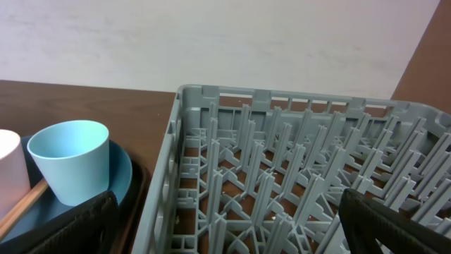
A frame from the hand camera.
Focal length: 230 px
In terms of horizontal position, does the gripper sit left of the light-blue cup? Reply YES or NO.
NO

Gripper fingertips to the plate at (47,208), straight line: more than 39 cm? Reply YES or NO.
NO

